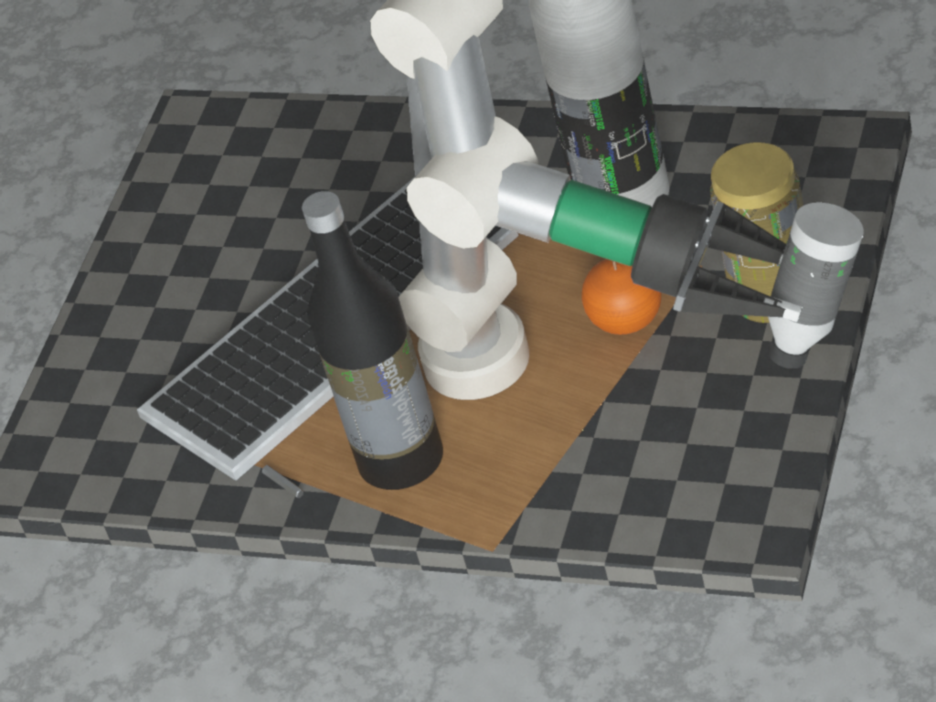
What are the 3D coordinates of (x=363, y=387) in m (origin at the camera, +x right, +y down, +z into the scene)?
(-0.086, 0.030, 2.495)

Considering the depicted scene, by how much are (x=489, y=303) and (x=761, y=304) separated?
0.361 metres

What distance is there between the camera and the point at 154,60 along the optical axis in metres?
4.228

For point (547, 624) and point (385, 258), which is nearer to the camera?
point (385, 258)

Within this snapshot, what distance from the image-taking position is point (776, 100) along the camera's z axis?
12.867 ft

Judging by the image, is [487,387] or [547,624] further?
[547,624]

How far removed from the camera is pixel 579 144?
2.694 metres

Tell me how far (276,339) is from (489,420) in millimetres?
224

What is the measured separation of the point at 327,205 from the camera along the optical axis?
2.398 metres

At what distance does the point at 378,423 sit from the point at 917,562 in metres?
1.019

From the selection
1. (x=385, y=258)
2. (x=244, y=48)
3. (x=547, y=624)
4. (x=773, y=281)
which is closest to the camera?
(x=773, y=281)

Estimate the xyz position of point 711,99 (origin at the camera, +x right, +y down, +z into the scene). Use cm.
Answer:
(31.6, -32.7, 394.8)

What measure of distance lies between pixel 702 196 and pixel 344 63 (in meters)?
1.455

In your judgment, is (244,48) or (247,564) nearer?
(247,564)

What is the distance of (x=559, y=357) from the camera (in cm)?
265.6

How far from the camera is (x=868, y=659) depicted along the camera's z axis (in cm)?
327.5

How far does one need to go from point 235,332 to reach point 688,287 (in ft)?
1.946

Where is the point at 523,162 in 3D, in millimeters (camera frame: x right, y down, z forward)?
(42, -145, 2339)

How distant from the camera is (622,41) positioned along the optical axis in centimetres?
261.8

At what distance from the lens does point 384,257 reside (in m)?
2.763

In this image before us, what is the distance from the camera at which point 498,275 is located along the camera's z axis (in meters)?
2.592

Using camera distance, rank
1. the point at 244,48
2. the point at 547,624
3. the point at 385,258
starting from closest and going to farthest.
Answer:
the point at 385,258
the point at 547,624
the point at 244,48

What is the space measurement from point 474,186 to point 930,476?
4.155 feet
